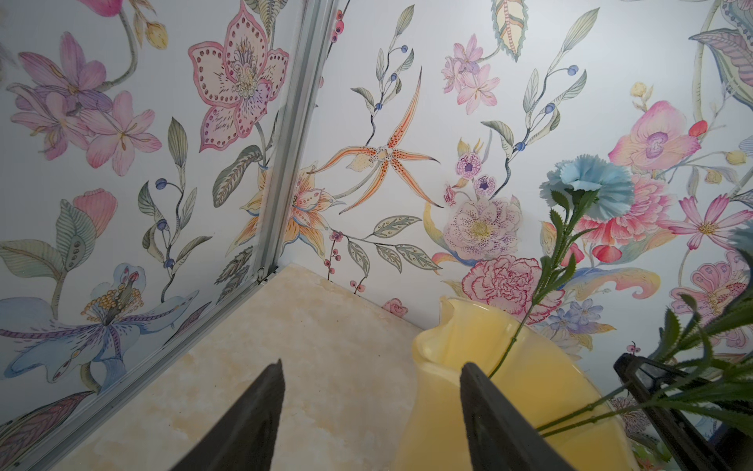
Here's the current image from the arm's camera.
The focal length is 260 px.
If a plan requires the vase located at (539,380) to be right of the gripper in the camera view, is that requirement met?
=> yes
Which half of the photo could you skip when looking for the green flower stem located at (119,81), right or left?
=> right
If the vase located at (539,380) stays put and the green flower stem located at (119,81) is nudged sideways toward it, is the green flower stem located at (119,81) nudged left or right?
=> right
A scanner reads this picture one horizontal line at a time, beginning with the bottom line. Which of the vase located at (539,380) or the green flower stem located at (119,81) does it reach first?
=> the vase
